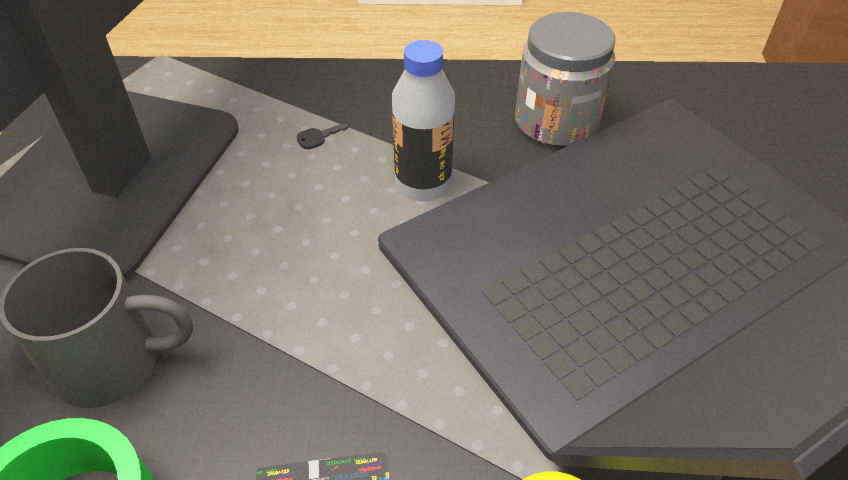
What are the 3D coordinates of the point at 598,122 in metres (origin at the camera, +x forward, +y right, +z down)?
(0.681, 0.165, -0.111)

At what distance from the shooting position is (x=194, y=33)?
2.40 meters

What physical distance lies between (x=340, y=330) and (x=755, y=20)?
2.41 meters

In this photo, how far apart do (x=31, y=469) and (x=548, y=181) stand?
444 mm

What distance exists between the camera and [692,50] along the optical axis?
7.693 feet

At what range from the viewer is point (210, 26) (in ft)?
7.98

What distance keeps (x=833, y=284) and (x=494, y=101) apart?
0.36 metres

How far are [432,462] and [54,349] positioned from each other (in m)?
0.25

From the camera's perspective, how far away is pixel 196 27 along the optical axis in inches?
95.54

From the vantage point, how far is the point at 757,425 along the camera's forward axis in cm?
32.4

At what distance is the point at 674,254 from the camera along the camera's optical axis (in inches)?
22.71

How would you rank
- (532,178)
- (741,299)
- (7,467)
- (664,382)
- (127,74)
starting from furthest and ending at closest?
1. (127,74)
2. (532,178)
3. (741,299)
4. (664,382)
5. (7,467)

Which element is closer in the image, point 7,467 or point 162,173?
point 7,467

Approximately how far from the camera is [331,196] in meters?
0.64

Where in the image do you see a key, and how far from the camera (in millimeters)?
(317,136), 686 millimeters

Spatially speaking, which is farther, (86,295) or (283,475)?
(86,295)

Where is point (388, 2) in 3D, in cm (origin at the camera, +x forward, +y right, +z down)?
(251.8, -12.4, -83.2)

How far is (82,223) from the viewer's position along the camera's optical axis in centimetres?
60.1

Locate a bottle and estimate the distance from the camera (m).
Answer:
[423,124], 0.569 m
